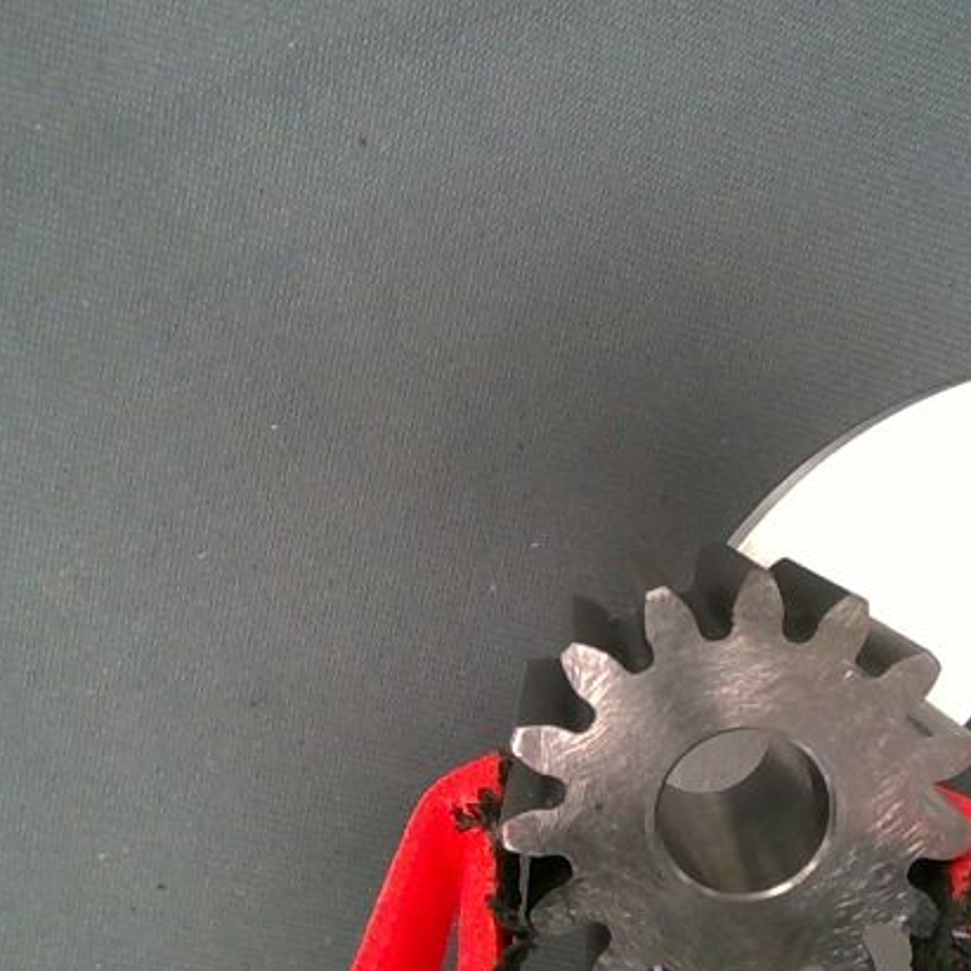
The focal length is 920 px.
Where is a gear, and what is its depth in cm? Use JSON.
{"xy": [752, 880], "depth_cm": 8.2}
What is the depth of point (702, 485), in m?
0.13
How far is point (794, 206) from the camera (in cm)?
12.6
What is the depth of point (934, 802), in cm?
7.9
